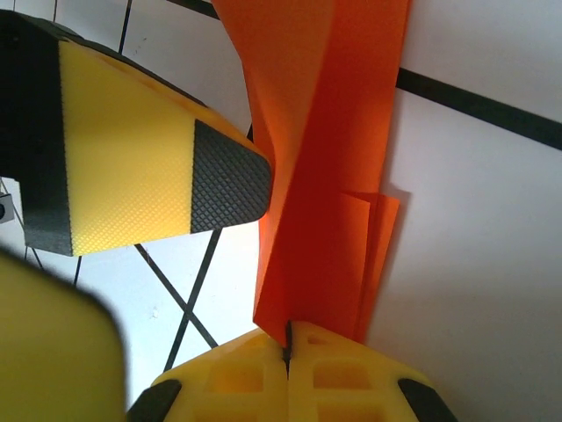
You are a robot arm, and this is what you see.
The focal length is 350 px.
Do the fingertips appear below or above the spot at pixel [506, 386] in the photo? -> above
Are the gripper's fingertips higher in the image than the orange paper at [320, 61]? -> no
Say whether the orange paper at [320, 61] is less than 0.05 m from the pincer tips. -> no
